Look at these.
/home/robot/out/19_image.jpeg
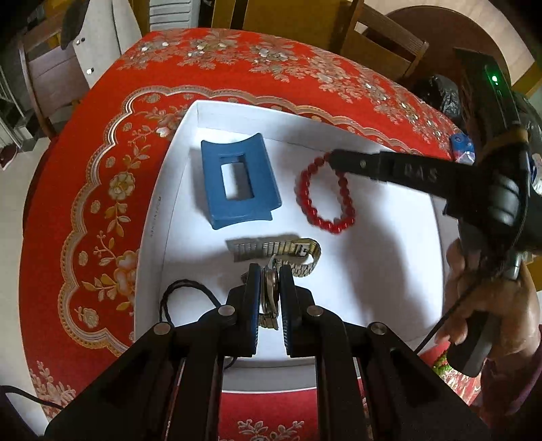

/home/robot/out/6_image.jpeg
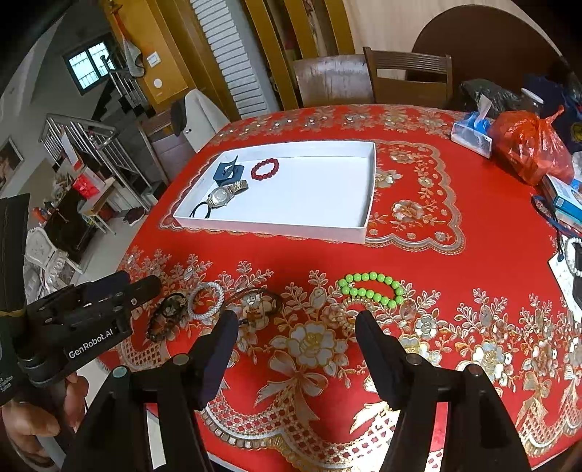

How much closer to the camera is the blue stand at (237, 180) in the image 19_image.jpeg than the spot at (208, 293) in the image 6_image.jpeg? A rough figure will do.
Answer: 13 centimetres
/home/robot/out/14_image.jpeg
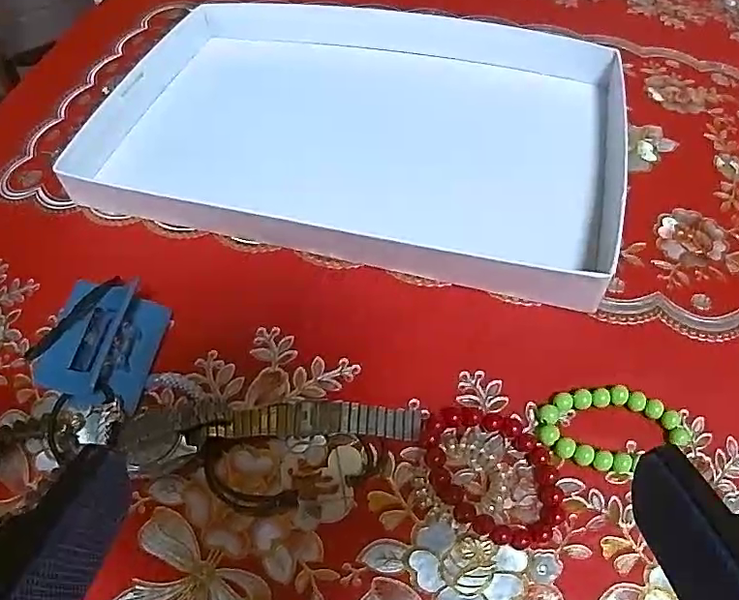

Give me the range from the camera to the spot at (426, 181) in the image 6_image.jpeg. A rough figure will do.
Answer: 31 centimetres
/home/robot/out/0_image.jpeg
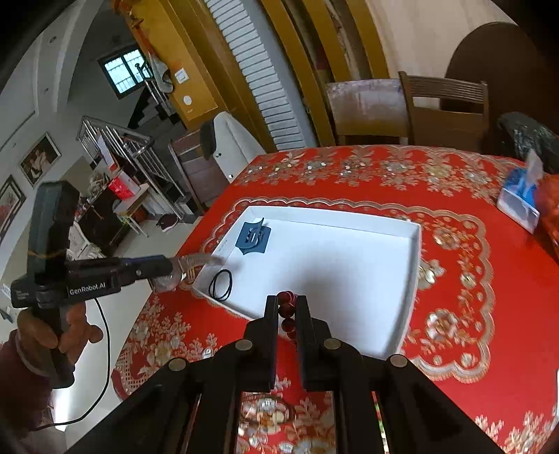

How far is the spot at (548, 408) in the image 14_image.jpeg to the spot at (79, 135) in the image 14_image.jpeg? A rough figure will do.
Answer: 33 centimetres
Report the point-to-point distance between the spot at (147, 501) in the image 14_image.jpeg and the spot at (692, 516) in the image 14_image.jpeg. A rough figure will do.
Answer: 24 centimetres
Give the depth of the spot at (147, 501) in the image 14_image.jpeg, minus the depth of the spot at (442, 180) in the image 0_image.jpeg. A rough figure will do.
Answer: -10 centimetres
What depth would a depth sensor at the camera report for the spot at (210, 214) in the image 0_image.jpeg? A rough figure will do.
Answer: 56 centimetres
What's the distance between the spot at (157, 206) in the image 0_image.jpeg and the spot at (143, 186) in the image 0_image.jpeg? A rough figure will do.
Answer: 37 centimetres
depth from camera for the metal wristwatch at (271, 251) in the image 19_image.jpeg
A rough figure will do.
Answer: 15 centimetres
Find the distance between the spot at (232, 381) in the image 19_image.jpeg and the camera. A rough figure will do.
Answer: 10 centimetres
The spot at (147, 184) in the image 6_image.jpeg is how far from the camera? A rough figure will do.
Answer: 195 centimetres
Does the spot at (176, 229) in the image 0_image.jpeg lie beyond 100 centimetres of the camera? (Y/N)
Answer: Y
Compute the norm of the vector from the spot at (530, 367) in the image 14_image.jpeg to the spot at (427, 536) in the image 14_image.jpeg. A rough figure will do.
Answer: 10 centimetres
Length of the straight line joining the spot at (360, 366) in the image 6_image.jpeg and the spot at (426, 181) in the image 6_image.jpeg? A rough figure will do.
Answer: 30 centimetres
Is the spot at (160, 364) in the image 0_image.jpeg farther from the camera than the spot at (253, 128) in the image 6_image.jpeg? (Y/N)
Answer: N
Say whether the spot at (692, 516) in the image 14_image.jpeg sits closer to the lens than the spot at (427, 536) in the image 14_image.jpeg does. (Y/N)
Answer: Y
